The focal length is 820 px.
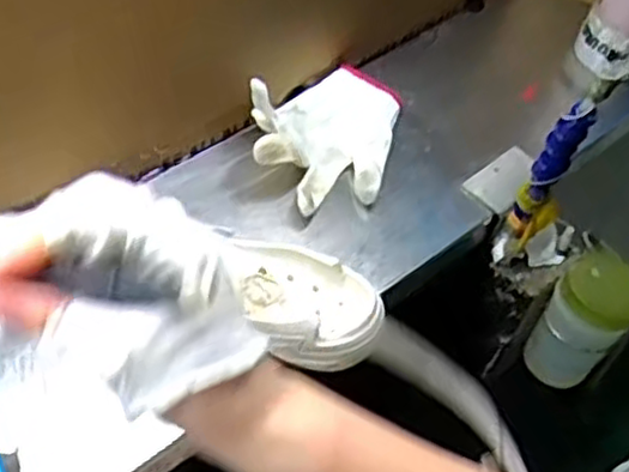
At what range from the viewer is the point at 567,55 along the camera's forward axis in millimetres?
974

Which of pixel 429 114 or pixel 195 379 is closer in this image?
pixel 195 379

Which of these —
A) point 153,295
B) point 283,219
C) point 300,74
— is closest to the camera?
point 153,295

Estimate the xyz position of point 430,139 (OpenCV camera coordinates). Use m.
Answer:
(0.116, -0.097, 0.830)

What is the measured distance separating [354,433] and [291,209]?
0.411 metres

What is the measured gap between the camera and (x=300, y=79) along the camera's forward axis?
0.806 m

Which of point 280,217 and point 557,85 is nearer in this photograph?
point 280,217

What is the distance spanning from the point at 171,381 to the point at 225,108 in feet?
1.611

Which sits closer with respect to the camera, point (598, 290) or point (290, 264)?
point (290, 264)

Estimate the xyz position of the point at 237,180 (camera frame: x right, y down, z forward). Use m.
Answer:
(-0.070, -0.051, 0.750)

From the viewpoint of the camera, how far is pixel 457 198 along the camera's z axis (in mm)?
789

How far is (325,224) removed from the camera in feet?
2.373

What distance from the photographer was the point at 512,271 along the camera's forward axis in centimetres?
80.3

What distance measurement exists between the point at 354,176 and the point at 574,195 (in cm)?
68.8

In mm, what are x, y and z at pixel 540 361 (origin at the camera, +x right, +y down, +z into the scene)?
(231, 128, 849)

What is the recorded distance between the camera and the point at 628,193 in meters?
1.211

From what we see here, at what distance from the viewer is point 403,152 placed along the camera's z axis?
2.626 feet

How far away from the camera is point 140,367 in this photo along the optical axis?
0.982 ft

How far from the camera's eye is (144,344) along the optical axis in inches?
11.75

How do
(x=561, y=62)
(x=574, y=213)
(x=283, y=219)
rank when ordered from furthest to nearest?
(x=574, y=213) → (x=561, y=62) → (x=283, y=219)

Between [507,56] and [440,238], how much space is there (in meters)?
0.405

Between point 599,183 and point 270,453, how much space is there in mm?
1062

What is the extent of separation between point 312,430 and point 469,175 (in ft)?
1.719
